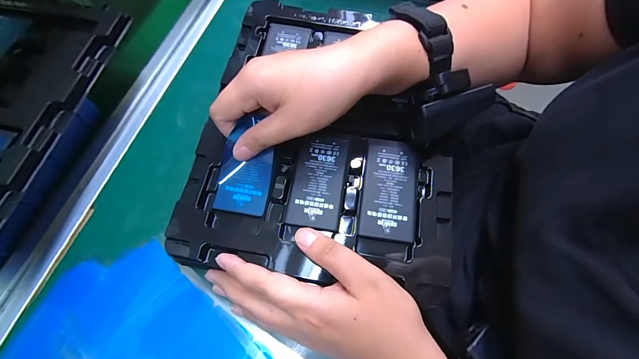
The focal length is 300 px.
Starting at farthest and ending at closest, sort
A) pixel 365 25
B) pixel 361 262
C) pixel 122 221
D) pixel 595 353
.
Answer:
pixel 365 25, pixel 122 221, pixel 361 262, pixel 595 353

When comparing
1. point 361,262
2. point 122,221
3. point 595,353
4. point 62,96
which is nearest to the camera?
point 595,353

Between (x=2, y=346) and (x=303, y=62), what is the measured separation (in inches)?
13.03

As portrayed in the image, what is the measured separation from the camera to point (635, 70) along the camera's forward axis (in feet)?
0.528

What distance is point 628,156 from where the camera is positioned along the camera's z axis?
0.150m

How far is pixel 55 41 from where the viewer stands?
0.957 feet

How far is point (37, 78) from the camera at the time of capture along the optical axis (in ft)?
0.893

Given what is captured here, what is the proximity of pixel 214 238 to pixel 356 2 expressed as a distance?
13.76 inches

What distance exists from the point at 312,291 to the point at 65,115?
25.5cm

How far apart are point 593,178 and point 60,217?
1.377ft

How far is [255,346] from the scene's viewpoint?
9.33 inches

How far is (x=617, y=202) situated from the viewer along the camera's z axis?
148 mm

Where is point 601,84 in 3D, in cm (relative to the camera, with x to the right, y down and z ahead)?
(16.9, -5.7, 17.9)

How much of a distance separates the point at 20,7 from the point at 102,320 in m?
0.308

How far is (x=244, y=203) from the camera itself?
245 mm

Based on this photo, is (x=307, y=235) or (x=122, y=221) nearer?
(x=307, y=235)

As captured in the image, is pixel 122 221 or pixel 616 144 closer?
pixel 616 144

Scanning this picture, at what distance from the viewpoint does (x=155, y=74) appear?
1.179ft

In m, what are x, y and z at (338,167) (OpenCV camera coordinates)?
(0.017, -0.011, 0.256)

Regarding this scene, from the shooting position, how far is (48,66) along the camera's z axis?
27.6cm

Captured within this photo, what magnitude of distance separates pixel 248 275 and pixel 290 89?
130 mm

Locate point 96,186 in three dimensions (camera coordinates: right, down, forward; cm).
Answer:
(-22.1, 0.7, 29.8)

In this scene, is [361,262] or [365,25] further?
[365,25]
